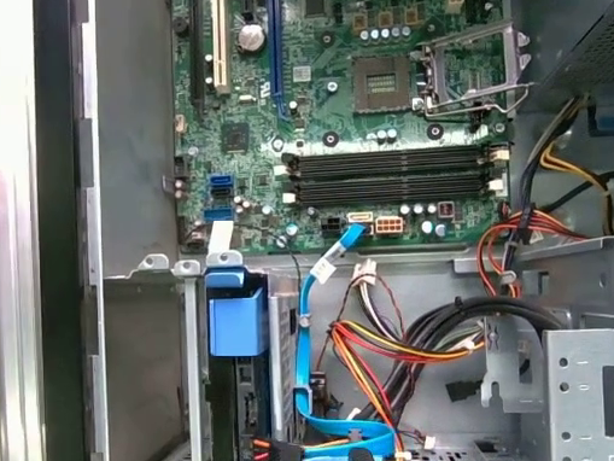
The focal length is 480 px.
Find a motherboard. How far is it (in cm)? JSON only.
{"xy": [387, 109], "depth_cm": 34.4}
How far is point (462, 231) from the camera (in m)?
0.339
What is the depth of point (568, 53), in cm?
25.8
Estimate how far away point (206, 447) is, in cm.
22.8
